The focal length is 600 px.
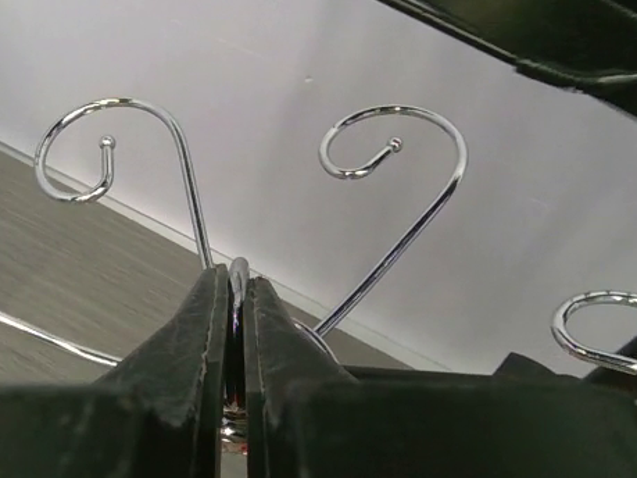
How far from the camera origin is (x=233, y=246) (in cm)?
63.3

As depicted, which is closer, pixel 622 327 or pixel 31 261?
pixel 622 327

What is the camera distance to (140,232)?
625 millimetres

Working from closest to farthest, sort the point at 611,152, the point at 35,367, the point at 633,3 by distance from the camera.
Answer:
the point at 633,3, the point at 611,152, the point at 35,367

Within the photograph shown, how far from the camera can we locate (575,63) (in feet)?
0.484

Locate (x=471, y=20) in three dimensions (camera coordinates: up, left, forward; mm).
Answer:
(54, -38, 152)

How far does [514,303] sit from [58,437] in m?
0.543

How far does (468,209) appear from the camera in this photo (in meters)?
0.496

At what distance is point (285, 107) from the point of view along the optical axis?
49.6 centimetres

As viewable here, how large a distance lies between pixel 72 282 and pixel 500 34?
0.510m

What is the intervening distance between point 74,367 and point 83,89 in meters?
0.267

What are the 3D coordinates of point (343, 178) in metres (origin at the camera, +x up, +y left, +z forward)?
(0.052, -0.020, 0.520)

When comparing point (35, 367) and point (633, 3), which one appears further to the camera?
point (35, 367)

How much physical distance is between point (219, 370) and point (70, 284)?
528 millimetres

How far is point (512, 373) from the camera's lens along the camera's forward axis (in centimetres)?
29.8

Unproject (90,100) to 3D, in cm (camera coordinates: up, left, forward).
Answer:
(13.8, 22.7, 57.1)

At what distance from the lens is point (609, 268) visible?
1.586 ft

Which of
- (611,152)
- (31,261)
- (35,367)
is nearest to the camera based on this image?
(611,152)

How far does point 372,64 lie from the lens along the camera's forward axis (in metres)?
0.444

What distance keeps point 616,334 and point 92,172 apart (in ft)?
1.734

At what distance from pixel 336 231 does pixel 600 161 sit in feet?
0.734

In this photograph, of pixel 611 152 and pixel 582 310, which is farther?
pixel 582 310

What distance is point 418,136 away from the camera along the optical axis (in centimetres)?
46.9
